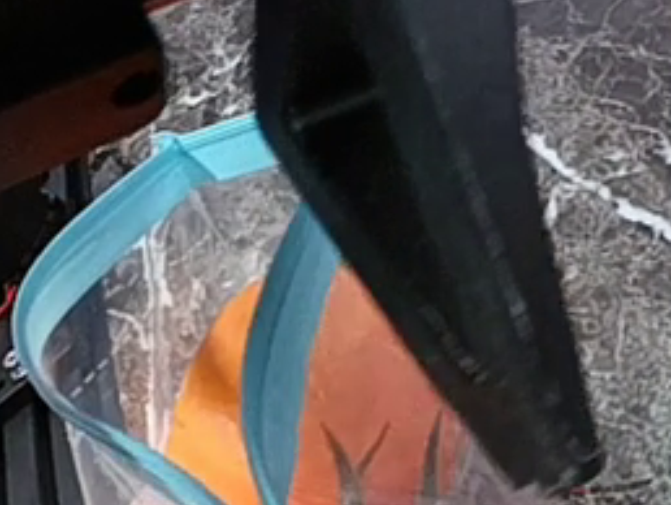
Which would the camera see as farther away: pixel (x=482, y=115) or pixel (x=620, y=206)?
pixel (x=620, y=206)
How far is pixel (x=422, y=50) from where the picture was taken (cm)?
about 7.3cm
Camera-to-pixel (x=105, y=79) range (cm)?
about 11.3cm
